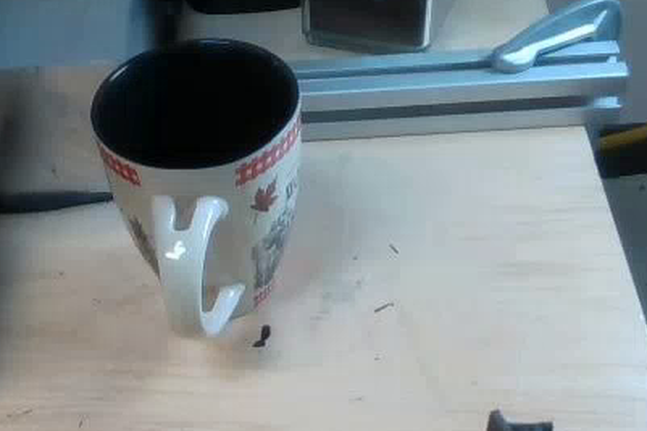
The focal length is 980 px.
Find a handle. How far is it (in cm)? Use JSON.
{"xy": [594, 16], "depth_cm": 49.4}
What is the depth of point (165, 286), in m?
0.38
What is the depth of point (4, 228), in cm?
50.2
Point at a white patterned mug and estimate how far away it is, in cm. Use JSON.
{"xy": [196, 120], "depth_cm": 42.7}
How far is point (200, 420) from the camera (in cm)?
41.0
